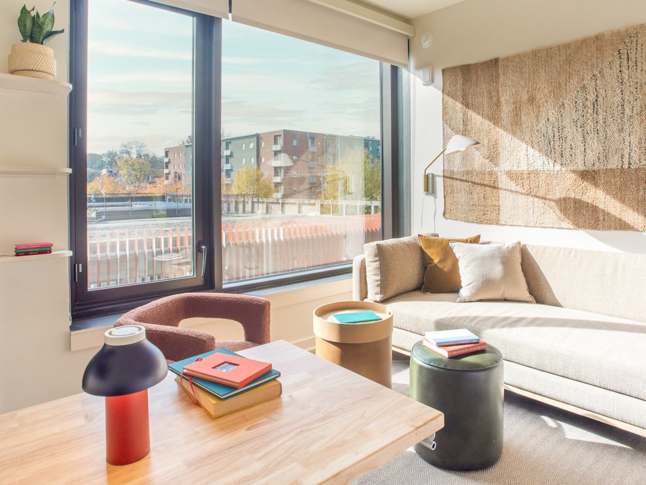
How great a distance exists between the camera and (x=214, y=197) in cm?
292

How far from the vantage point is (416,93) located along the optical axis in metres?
3.95

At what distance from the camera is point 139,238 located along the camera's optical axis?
2692 mm

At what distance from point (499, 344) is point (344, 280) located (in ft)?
4.72

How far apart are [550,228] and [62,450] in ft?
10.1

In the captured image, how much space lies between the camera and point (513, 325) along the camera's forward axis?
7.90 ft

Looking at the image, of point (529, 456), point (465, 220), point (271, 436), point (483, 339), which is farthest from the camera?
point (465, 220)

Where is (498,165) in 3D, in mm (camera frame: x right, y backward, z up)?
(1324, -3384, 581)

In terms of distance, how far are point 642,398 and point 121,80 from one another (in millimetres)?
2992

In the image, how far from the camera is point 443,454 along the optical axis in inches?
73.8

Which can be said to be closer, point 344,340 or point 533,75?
point 344,340

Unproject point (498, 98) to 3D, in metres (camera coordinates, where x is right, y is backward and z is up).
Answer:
(1.31, -3.34, 1.07)

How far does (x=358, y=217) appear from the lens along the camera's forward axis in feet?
13.0

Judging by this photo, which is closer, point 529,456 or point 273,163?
point 529,456

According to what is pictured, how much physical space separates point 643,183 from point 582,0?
127cm

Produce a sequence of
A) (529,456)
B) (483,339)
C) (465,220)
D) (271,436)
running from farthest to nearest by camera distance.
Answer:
(465,220) > (483,339) > (529,456) > (271,436)

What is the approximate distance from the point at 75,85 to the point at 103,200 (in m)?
0.60

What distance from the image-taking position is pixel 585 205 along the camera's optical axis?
2.97 metres

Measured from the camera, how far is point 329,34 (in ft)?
11.0

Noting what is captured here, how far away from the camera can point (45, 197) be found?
223 centimetres

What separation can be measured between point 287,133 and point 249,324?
162 centimetres

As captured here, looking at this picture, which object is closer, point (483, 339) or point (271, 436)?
point (271, 436)

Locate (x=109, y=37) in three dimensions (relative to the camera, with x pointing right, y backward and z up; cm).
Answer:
(-115, -254, 111)
